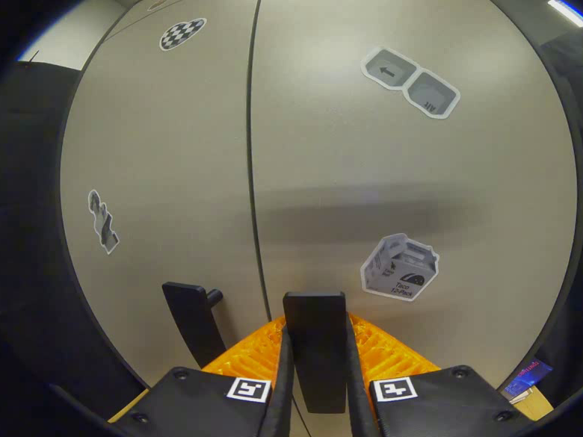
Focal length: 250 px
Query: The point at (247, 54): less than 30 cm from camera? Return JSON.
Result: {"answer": true}
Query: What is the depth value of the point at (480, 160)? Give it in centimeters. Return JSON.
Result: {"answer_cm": 10.5}
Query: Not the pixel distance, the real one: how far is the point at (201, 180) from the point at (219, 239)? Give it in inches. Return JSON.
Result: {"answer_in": 1.7}
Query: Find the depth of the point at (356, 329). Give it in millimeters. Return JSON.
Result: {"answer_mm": 112}
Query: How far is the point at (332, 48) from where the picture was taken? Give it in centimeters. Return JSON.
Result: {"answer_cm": 11.5}
